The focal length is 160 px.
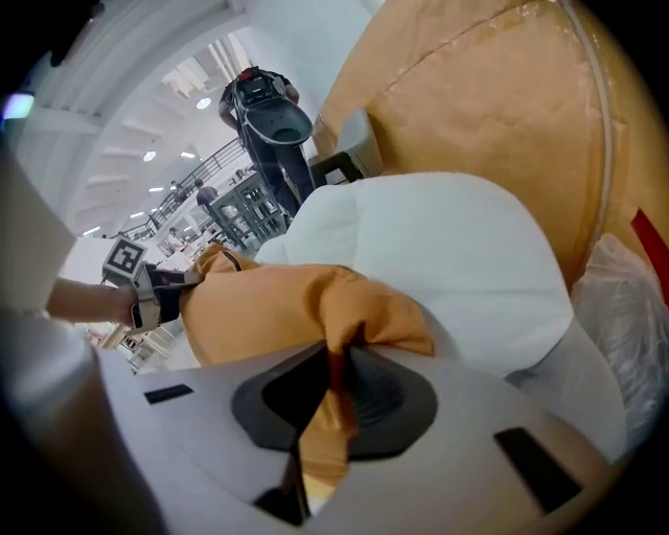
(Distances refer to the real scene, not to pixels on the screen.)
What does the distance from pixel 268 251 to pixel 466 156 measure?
1.925 ft

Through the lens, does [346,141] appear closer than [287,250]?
No

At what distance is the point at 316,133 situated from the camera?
1.053m

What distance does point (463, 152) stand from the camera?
28.6 centimetres

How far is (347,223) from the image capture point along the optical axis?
0.697 ft

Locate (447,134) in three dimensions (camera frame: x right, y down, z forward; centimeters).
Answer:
(29.7, -34.2, 29.1)

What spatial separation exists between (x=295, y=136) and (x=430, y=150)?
84.4 cm

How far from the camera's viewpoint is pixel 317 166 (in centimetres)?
36.7

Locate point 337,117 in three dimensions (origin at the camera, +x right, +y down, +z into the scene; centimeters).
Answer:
(0.8, -80.6, 68.3)

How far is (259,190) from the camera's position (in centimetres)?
201.5

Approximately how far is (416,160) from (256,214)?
1.962m

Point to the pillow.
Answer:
(272, 303)

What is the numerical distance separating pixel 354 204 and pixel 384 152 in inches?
22.43

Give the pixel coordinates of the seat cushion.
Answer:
(450, 260)

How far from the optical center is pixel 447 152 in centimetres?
32.8

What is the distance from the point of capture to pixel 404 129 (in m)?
0.406

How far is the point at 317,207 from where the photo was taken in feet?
0.841
